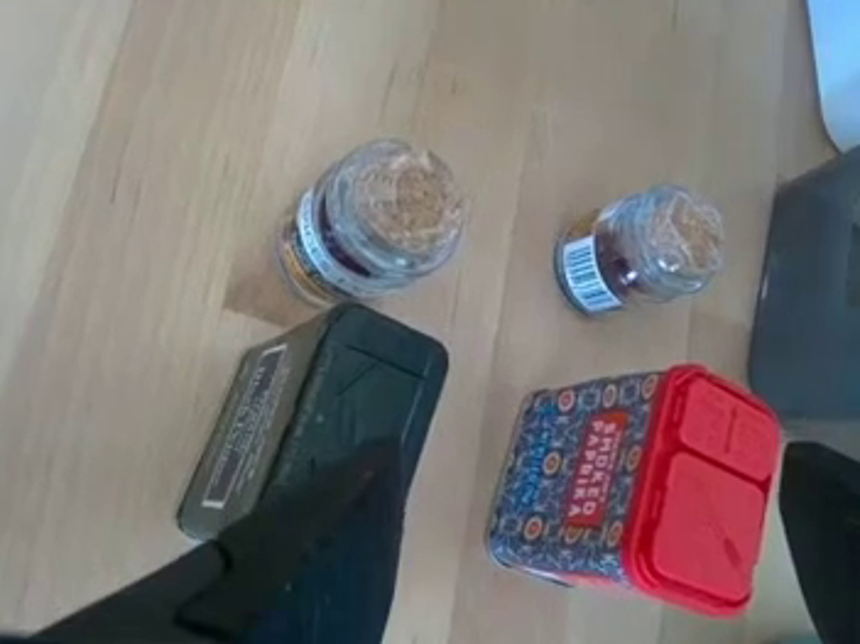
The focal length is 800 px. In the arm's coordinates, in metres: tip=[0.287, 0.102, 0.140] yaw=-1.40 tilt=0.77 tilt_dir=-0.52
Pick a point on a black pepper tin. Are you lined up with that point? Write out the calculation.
Black pepper tin: at (278, 434)
Going straight down, the gripper lands at: (290, 490)
Error right in the image: about -0.023 m
Error up in the image: about 0.011 m
Image right, in the arm's axes = (cos(yaw), sin(yaw)) = (cos(-1.40), sin(-1.40)) = (0.170, -0.985)
Image up, in the arm's axes = (-sin(yaw), cos(yaw)) = (0.985, 0.170)
Move = error right * image right + error up * image up = -0.023 * (0.170, -0.985) + 0.011 * (0.985, 0.170) = (0.007, 0.025) m
Target = tip + move = (0.287, 0.102) + (0.007, 0.025) = (0.294, 0.127) m
Distance to move = sqrt(0.007^2 + 0.025^2) = 0.026 m
Lined up (within 0.02 m)? 0.026 >= 0.02, so no
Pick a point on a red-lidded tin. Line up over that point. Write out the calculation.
Red-lidded tin: at (630, 481)
Going straight down, the gripper lands at: (290, 490)
Error right in the image: about 0.078 m
Error up in the image: about 0.003 m
Image right, in the arm's axes = (cos(yaw), sin(yaw)) = (cos(-1.40), sin(-1.40)) = (0.170, -0.985)
Image up, in the arm's axes = (-sin(yaw), cos(yaw)) = (0.985, 0.170)
Move = error right * image right + error up * image up = 0.078 * (0.170, -0.985) + 0.003 * (0.985, 0.170) = (0.016, -0.076) m
Target = tip + move = (0.287, 0.102) + (0.016, -0.076) = (0.303, 0.026) m
Distance to move = sqrt(0.016^2 + (-0.076)^2) = 0.078 m
Lined up before the move (within 0.02 m)? 0.078 >= 0.02, so no
